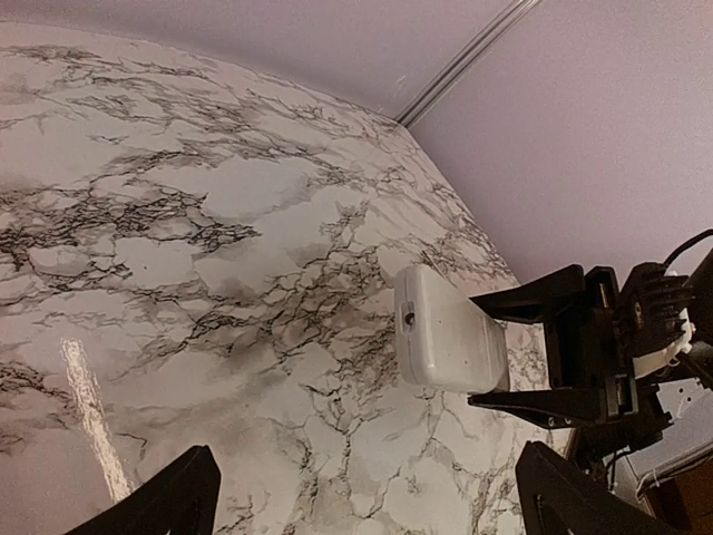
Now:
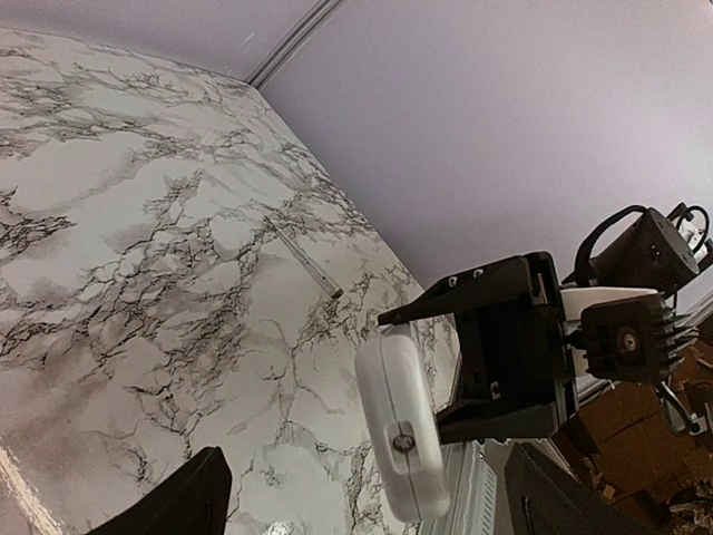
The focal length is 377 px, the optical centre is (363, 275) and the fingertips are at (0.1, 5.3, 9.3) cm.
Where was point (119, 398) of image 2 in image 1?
[294, 393]
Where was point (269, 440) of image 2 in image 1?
[415, 452]
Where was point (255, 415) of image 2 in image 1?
[406, 428]
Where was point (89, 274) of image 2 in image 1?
[274, 281]
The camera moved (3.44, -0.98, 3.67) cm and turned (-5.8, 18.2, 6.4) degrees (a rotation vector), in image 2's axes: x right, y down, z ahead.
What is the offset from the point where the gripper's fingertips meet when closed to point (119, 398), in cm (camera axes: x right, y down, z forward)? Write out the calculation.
Same point in image 1: (294, 393)
Lens distortion: too large to triangulate
Estimated depth ~ 18.5 cm
Right of the camera ~ -14.6 cm
Down from the camera ~ 7.4 cm
Offset = (right, down, depth) - fingertips = (-14.6, 7.4, 18.5) - (0.1, 5.3, 9.3) = (-14.7, 2.1, 9.2) cm
Would closing now pinch that exact spot? no
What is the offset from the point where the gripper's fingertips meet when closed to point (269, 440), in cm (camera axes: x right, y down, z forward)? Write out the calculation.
Same point in image 1: (415, 452)
Lens distortion: too large to triangulate
Estimated depth ~ 25.2 cm
Right of the camera ~ -6.9 cm
Down from the camera ~ 12.1 cm
Offset = (right, down, depth) - fingertips = (-6.9, 12.1, 25.2) - (0.1, 5.3, 9.3) = (-7.0, 6.8, 15.9) cm
Would closing now pinch that exact spot? no
